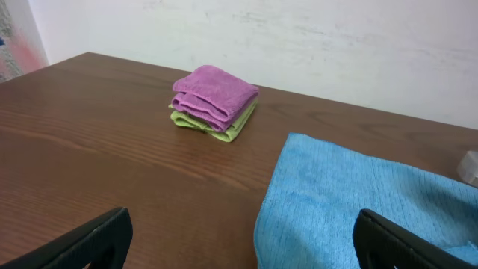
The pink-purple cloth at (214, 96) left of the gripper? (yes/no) yes
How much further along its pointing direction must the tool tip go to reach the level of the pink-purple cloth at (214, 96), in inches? 11.8 in
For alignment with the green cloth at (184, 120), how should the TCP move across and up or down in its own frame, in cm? 9.6 cm to the left, 8.9 cm down
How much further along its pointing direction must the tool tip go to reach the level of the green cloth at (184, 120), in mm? 313 mm
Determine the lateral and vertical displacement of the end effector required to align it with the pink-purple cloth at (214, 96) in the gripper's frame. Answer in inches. 1.6 in to the left, 1.7 in down
